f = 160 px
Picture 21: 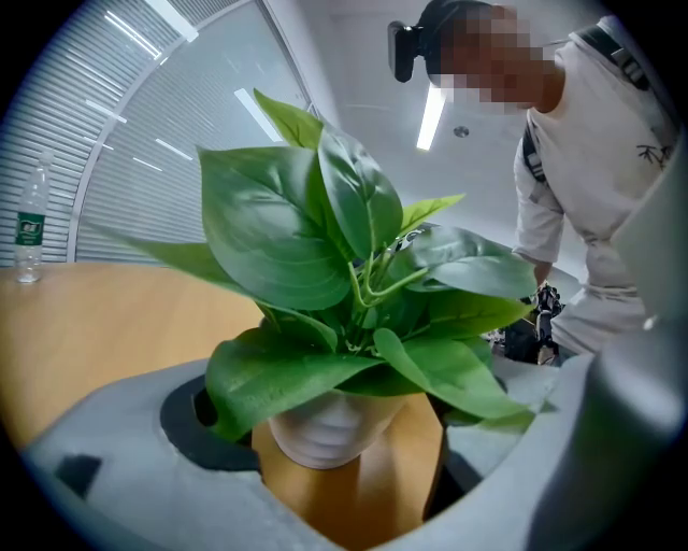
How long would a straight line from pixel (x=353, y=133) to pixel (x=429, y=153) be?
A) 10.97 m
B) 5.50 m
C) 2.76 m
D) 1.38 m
D) 1.38 m
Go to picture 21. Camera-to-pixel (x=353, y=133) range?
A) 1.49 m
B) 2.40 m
B) 2.40 m
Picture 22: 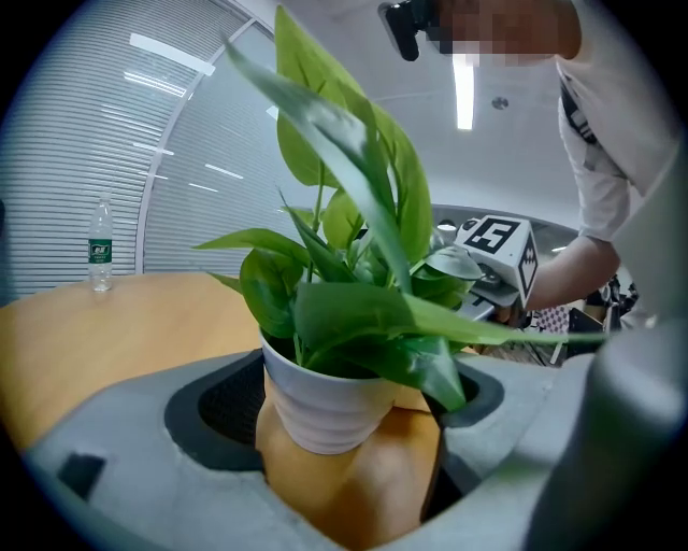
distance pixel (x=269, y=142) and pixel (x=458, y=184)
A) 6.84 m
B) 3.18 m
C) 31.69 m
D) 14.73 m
B) 3.18 m
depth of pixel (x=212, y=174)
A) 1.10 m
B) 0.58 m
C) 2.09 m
B) 0.58 m
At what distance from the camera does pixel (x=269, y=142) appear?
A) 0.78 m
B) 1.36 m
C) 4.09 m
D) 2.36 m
A) 0.78 m
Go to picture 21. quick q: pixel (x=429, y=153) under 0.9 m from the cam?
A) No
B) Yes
A) No
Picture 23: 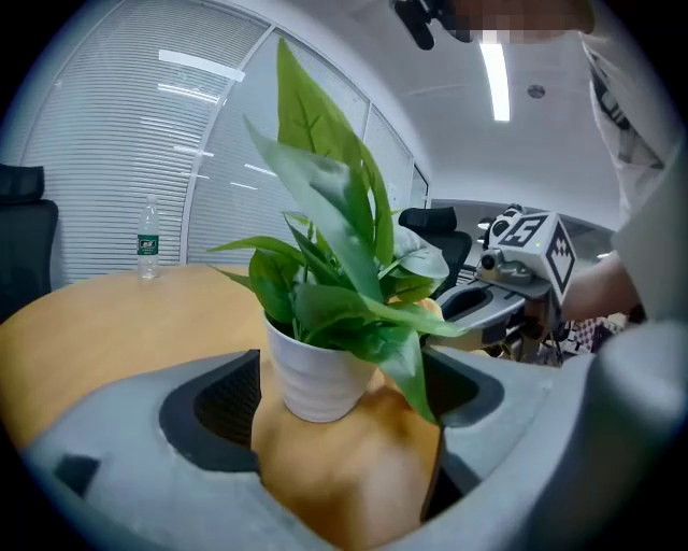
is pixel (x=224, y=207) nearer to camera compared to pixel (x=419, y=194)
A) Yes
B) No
A) Yes
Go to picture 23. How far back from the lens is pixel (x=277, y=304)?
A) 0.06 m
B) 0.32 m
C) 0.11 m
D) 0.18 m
C) 0.11 m
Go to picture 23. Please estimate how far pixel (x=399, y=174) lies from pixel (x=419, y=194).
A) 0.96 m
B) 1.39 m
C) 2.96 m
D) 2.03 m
A) 0.96 m
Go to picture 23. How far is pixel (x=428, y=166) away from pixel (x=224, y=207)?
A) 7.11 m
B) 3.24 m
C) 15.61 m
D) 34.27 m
B) 3.24 m
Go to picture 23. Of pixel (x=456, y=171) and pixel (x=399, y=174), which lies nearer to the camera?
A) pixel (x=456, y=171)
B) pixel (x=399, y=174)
B) pixel (x=399, y=174)
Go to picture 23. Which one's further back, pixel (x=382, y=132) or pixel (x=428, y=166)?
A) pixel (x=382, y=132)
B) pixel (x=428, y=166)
B) pixel (x=428, y=166)
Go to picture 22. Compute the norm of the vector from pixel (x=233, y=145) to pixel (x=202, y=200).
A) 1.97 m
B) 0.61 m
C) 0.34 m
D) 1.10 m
C) 0.34 m
